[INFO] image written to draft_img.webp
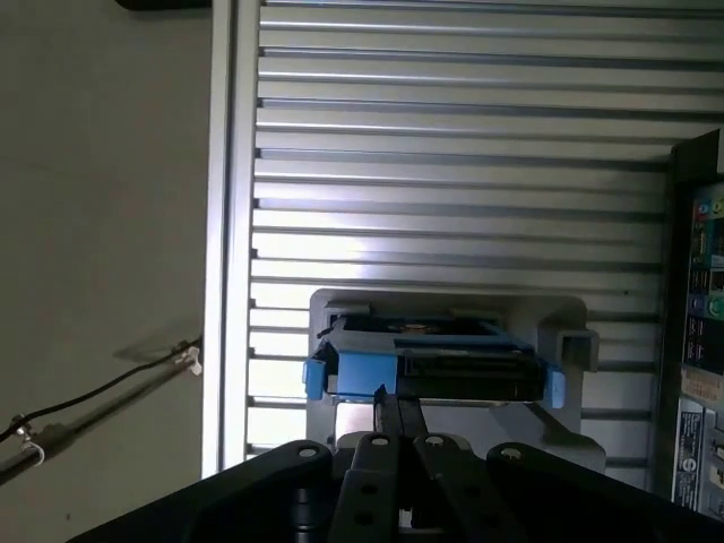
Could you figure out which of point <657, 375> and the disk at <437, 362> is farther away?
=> point <657, 375>
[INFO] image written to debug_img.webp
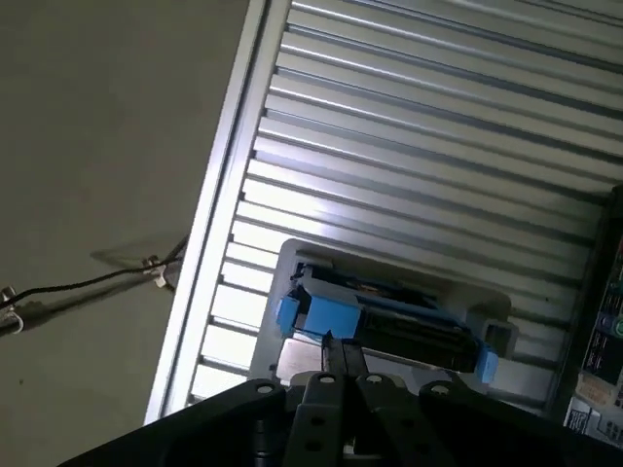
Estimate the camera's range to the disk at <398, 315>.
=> 8.2 inches
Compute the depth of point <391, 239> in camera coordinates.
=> 14.0 inches
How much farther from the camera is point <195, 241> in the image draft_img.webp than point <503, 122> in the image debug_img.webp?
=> 32.2 inches
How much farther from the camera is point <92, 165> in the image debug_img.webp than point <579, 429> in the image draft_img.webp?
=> 32.1 inches
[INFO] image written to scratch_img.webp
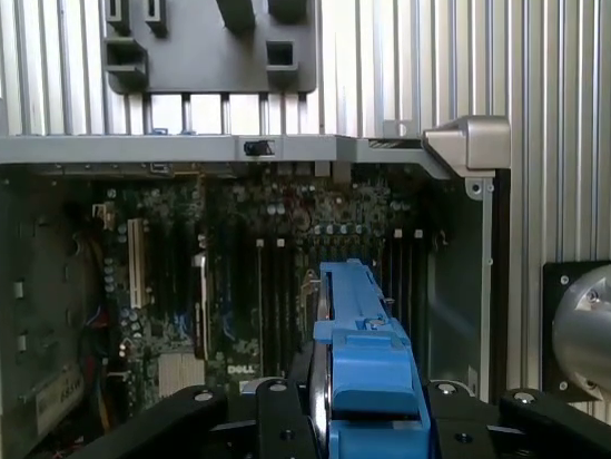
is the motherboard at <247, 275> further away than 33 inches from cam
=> no
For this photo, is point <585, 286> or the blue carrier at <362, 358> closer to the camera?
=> the blue carrier at <362, 358>
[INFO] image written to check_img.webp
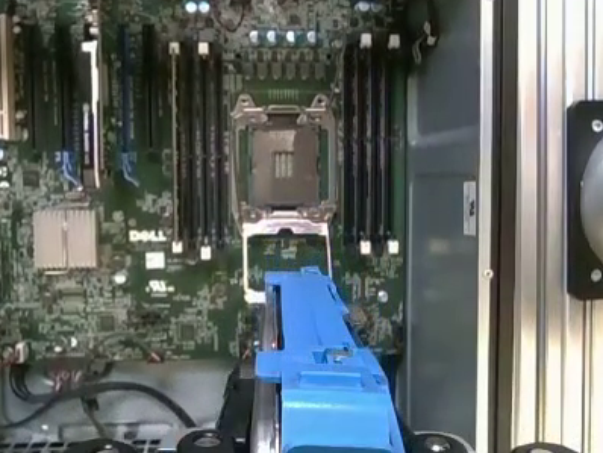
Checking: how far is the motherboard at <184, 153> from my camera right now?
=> 17.0 inches
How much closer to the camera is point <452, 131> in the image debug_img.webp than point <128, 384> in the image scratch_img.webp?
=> 3.9 inches
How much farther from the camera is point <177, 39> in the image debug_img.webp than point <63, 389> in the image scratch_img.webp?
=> 30.7 inches
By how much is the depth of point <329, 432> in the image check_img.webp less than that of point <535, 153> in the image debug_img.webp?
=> 9.8 inches
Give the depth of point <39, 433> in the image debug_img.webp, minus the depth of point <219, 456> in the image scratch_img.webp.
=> 43.9 inches
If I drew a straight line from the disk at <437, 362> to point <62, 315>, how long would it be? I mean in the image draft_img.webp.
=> 50.5 inches
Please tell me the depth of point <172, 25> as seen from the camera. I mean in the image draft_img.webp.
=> 45.5 inches
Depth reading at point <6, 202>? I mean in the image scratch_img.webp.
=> 11.8 inches
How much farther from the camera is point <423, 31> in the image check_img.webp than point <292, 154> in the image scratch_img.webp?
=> 5.0 inches
